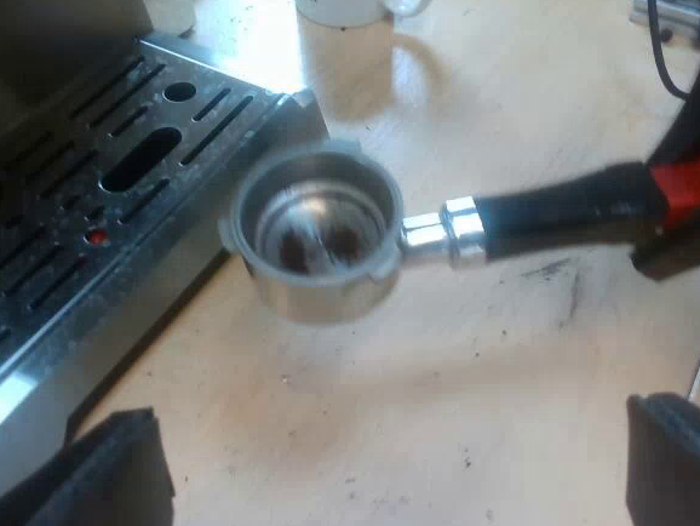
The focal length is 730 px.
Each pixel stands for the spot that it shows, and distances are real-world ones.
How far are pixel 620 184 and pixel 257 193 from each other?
14.3cm

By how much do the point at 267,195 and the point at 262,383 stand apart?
11.5 centimetres

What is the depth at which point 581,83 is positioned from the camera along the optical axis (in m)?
0.54

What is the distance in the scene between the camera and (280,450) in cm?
35.2

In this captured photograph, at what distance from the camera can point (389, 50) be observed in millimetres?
564

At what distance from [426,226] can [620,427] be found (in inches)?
6.38

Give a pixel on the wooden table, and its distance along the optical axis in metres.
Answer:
(462, 377), 0.378 metres

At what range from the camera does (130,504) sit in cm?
10.5

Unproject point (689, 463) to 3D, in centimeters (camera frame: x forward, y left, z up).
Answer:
(9.5, -4.4, -2.6)

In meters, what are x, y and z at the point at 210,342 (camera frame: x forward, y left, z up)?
(0.393, 0.074, -0.042)

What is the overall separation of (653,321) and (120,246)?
28.4 cm

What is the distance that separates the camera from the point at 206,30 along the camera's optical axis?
57.9 cm

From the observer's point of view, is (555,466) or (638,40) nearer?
(555,466)

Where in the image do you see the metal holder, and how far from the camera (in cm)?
(320,232), 30.1 cm

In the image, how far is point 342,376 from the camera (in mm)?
379

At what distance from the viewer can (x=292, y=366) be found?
0.38 metres

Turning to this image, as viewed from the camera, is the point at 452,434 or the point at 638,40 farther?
the point at 638,40

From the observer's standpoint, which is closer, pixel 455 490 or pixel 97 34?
pixel 455 490

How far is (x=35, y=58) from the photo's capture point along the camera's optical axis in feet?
1.37
